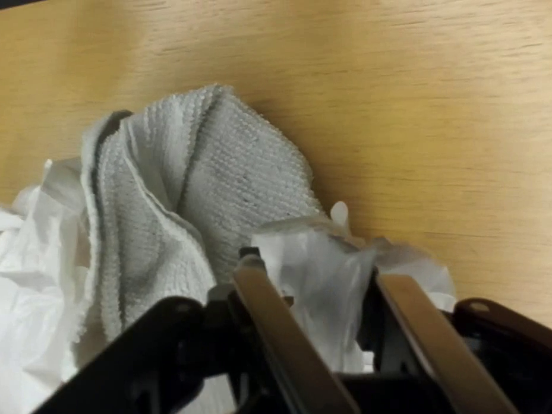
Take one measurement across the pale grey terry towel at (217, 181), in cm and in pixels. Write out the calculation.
Actual size ≈ 13.1 cm
Edges: (90, 235), (296, 149)
Size in pixels = sqrt((296 - 90)^2 + (235 - 149)^2) = 223 px
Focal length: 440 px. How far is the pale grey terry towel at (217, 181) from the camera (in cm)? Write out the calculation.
Distance = focal length * actual size / size in pixels = 440 * 13.1 / 223 = 25.8 cm
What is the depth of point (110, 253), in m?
0.25
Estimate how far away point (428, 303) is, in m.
0.12
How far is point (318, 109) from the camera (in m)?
0.28
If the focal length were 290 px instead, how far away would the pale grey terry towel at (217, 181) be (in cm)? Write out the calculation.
Distance = focal length * actual size / size in pixels = 290 * 13.1 / 223 = 17.0 cm
